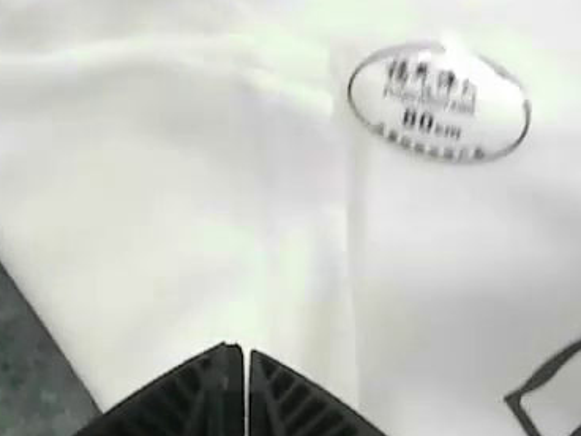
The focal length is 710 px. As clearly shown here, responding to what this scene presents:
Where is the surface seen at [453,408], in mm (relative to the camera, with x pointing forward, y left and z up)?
(168, -39, -46)

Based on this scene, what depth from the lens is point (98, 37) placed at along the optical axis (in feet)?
0.437

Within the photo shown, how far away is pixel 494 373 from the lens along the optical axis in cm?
16.5

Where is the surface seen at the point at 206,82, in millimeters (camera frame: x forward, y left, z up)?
(137, 16, 26)

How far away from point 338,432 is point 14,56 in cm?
8.9

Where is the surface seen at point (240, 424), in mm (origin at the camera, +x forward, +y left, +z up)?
(119, 8, -35)

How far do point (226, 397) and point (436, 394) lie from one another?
68 mm

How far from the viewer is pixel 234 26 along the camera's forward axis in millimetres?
135

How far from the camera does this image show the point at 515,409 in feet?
0.572

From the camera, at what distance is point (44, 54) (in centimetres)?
13.4

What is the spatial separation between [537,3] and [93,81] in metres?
0.084

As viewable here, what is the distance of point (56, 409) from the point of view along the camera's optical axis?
0.183 meters

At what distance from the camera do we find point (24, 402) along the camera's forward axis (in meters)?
0.182

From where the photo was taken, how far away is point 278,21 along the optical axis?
0.443 ft

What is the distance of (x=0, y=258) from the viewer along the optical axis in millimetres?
152
